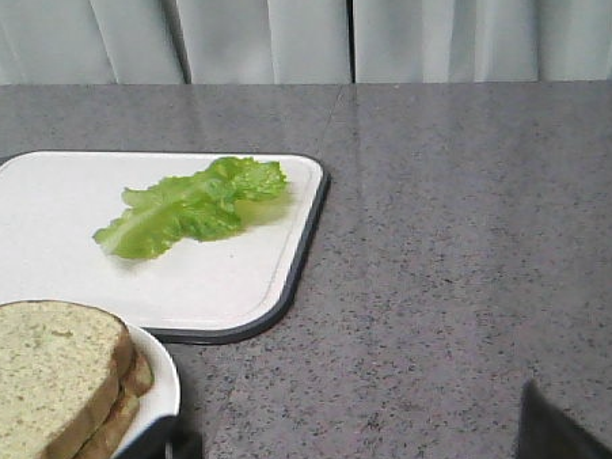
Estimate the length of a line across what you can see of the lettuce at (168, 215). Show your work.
True size: about 15.1 cm
Opposite edges: (94, 240), (284, 177)
Size in the image = sqrt((284 - 94)^2 + (240 - 177)^2) = 200 px
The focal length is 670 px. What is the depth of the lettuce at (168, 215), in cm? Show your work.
Distance = focal length * true size / size in the image = 670 * 15.1 / 200 = 50.6 cm
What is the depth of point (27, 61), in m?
0.788
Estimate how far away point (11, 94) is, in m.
0.785
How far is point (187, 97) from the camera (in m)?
0.749
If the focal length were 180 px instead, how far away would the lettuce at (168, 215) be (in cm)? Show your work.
Distance = focal length * true size / size in the image = 180 * 15.1 / 200 = 13.6 cm
